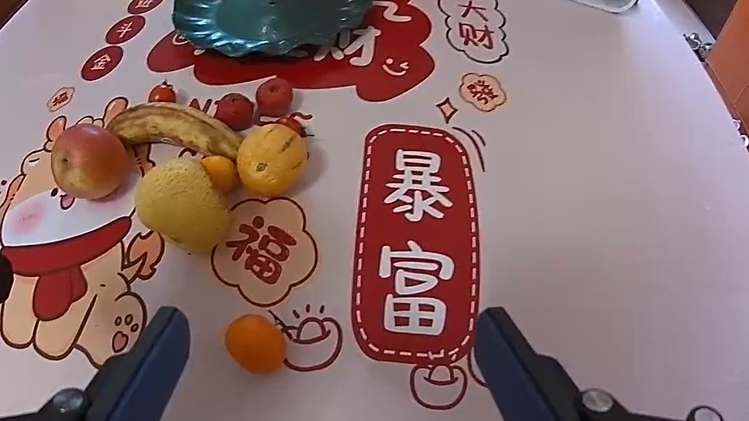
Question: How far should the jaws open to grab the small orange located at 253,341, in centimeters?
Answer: 4.2 cm

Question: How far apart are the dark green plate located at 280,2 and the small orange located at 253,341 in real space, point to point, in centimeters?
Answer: 40.1 cm

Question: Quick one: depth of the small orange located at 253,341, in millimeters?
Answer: 251 mm

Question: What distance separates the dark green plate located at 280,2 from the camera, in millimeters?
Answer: 484 mm

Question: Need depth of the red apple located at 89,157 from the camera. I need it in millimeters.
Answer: 304 mm

